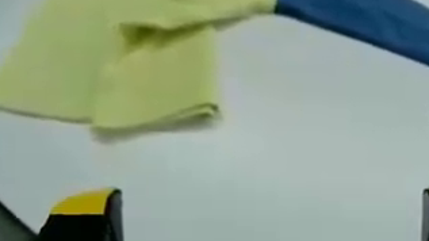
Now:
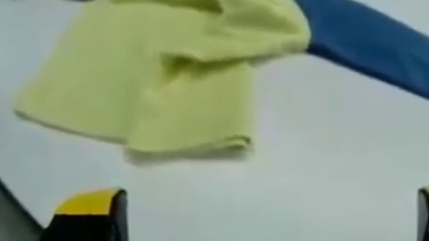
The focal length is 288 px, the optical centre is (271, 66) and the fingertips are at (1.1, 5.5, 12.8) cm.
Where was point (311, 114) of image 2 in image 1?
[281, 76]
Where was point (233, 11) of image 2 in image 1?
out of view
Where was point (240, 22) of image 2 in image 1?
out of view
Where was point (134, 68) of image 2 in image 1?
[97, 43]
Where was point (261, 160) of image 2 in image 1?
[231, 128]
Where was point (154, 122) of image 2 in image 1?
[119, 97]
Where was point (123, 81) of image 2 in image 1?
[87, 58]
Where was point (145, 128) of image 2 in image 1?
[110, 104]
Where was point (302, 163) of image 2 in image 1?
[273, 128]
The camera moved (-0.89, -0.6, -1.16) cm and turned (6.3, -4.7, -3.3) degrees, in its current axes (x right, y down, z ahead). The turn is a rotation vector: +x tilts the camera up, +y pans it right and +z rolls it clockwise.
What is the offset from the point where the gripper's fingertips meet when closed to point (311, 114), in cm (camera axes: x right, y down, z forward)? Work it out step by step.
Match in image 1: (281, 76)
Lens distortion: small
Without the rotation = (281, 76) rotated by (-6.3, 4.7, 3.3) degrees = (303, 109)
Shift in x = 303 - 311 = -8 px, too small to triangulate
Estimated depth: about 24.8 cm
Right of the camera: about 3.6 cm
Down from the camera: about 4.2 cm
Offset = (right, down, depth) - fingertips = (3.6, 4.2, 24.8) - (1.1, 5.5, 12.8) = (2.5, -1.3, 12.0) cm
Between the fingers? no
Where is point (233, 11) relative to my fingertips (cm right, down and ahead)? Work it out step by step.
Match in image 1: out of view, so can't triangulate
Estimated depth: about 33.5 cm
Right of the camera: about -4.5 cm
Down from the camera: about -6.6 cm
Offset = (right, down, depth) - fingertips = (-4.5, -6.6, 33.5) - (1.1, 5.5, 12.8) = (-5.6, -12.1, 20.7) cm
Between the fingers? no
